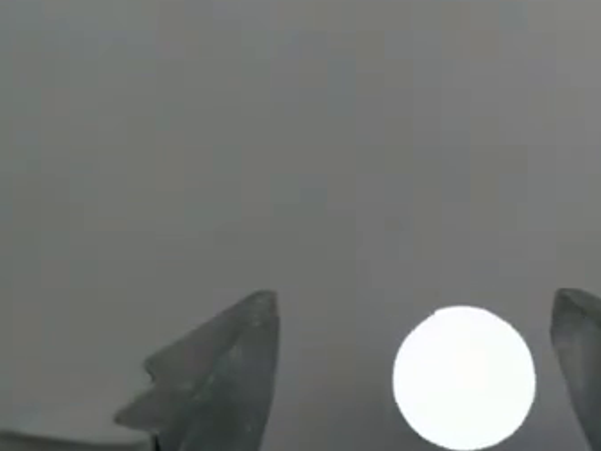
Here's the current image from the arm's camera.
### is the spot at (113, 8) nearer to camera compared to the spot at (567, 446)
no

### is the spot at (183, 290) nearer to camera compared to the spot at (56, 104)
yes

### Range to the spot at (176, 119)?
roughly 0.214 m

### Could you estimate how far the spot at (195, 229) is from the camera?
roughly 0.199 m

### How far does the spot at (160, 229) lie from the point of view of this shot?
roughly 0.201 m

